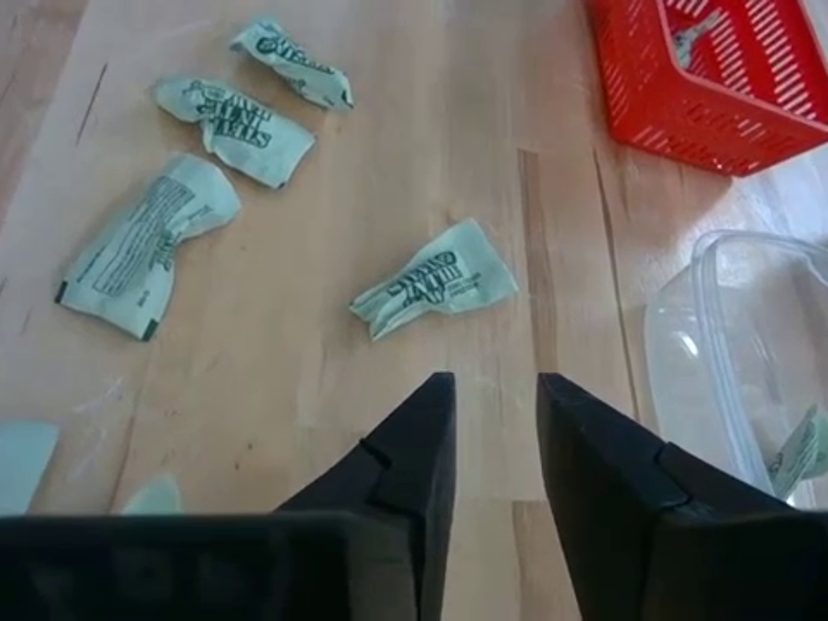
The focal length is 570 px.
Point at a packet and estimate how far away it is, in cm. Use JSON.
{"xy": [116, 287], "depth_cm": 16.3}
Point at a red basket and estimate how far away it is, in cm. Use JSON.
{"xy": [728, 114], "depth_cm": 25.9}
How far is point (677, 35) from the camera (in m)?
0.350
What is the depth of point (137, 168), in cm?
18.6
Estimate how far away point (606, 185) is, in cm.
27.3
